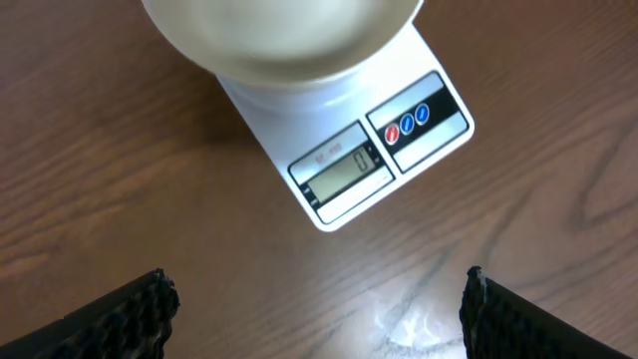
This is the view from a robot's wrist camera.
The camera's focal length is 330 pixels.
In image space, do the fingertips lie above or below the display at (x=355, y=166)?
The fingertips appear below the display at (x=355, y=166) in the frame.
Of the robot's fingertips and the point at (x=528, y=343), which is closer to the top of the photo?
The robot's fingertips are closer to the top edge than the point at (x=528, y=343).
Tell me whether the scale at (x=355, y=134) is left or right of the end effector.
Confirmed: right.
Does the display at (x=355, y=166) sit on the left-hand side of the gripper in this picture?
no
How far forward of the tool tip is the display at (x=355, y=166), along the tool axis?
That'd be 16.1 centimeters.
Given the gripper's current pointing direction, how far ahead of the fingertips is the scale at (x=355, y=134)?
About 17.0 centimeters.
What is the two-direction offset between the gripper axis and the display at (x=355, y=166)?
Move the gripper 2.7 centimeters right and 2.9 centimeters down.
